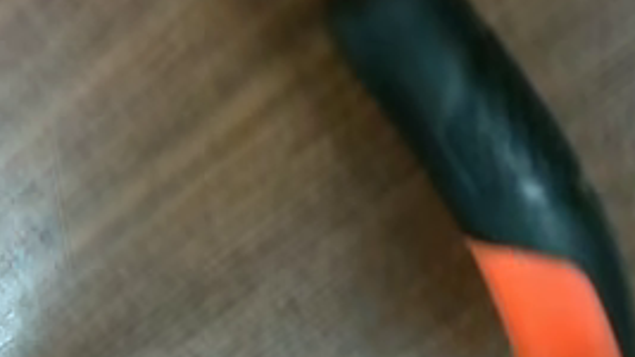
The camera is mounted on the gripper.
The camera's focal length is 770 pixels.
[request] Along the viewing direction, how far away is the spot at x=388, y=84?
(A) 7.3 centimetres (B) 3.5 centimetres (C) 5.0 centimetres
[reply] (A)
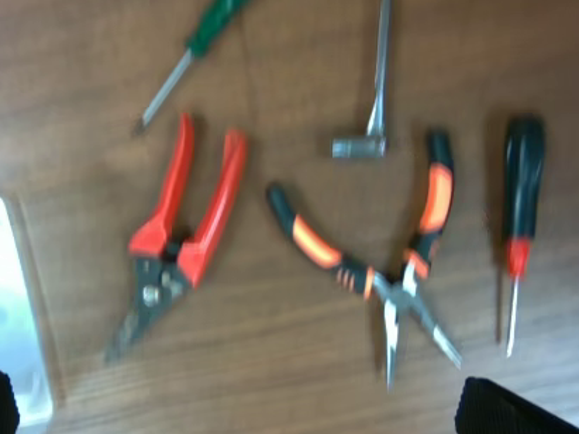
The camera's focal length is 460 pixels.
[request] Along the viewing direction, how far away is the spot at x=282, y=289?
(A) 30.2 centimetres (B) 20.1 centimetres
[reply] (A)
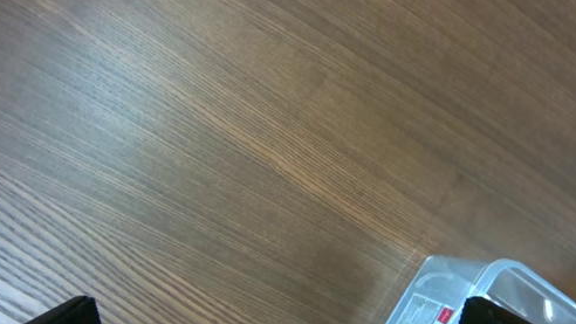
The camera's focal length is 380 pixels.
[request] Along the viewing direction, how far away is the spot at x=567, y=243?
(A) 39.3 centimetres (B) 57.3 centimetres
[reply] (A)
